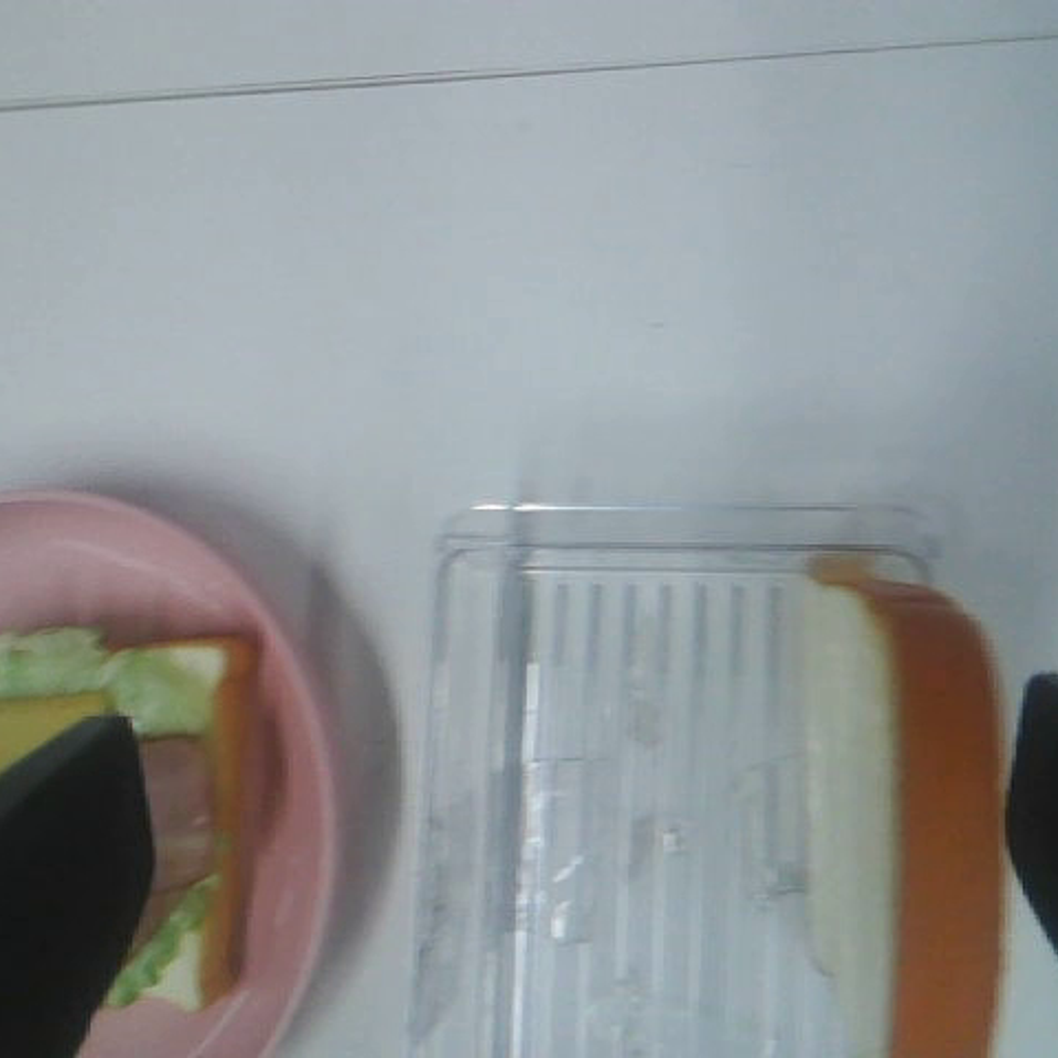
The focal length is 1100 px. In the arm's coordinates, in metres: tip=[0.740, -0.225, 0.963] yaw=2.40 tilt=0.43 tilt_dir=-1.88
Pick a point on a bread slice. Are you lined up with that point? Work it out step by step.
Bread slice: at (900, 796)
Where the gripper would land: (676, 608)
Gap right in the image ≈ 0.049 m
Gap up in the image ≈ -0.022 m
Image right, in the arm's axes = (cos(yaw), sin(yaw)) = (cos(2.40), sin(2.40)) = (-0.737, 0.675)
Image up, in the arm's axes = (-sin(yaw), cos(yaw)) = (-0.675, -0.737)
Move = gap right × image right + gap up × image up = 0.049 × (-0.737, 0.675) + (-0.022) × (-0.675, -0.737) = (-0.021, 0.049) m
Goal = tip + move = (0.740, -0.225) + (-0.021, 0.049) = (0.719, -0.176) m
Length of the move = √((-0.021)² + 0.049²) = 0.053 m
Lined up (within 0.02 m)? 0.053 ≥ 0.02, so no
